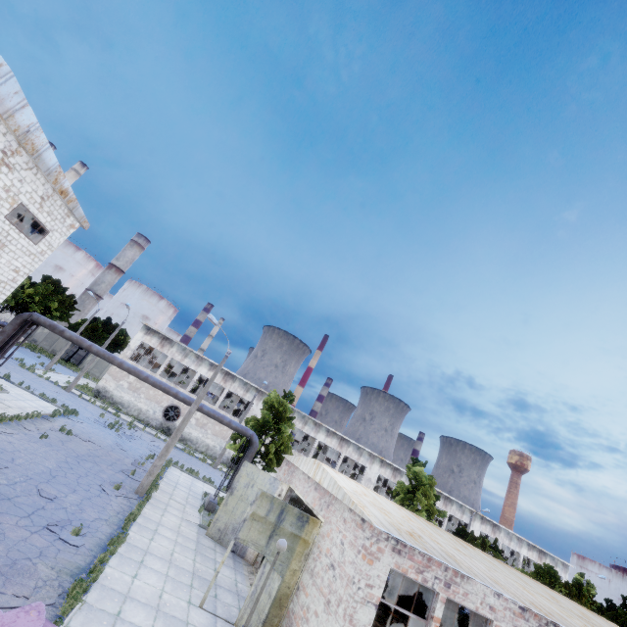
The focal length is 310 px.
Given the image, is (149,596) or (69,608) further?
(149,596)

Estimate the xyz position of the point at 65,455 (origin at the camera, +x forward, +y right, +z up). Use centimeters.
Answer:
(1662, -1317, -751)

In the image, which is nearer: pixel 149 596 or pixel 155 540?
pixel 149 596

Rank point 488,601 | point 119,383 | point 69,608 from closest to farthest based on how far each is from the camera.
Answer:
1. point 69,608
2. point 488,601
3. point 119,383

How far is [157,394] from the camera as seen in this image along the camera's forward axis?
38.0 m

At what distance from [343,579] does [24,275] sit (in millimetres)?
21553

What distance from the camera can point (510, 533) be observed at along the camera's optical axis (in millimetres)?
46906

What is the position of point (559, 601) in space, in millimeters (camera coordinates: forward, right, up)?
(14102, 11083, -12934)

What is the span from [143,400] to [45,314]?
1971cm

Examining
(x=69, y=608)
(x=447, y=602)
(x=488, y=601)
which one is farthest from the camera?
(x=447, y=602)

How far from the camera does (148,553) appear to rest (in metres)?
12.0

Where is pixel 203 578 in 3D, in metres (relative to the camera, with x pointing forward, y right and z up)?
(12.30, -4.33, -10.40)

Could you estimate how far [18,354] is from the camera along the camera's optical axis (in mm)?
37438

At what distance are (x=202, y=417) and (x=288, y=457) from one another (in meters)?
23.6

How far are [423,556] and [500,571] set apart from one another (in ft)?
22.4

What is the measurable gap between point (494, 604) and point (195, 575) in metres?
10.5

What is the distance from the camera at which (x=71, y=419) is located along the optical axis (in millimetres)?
22984

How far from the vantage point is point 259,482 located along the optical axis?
16.9 m

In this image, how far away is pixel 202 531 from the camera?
16.5 m

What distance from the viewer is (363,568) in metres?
8.54

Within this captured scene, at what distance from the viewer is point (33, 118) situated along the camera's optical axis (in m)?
13.0

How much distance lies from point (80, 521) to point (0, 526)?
275 centimetres
